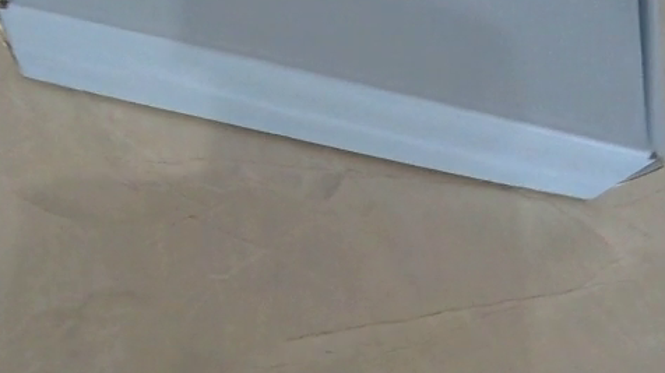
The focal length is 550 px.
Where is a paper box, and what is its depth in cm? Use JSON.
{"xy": [340, 16], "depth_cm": 16.3}
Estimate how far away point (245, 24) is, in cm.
15.8
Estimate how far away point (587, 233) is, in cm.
18.9
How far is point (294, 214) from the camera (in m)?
0.176
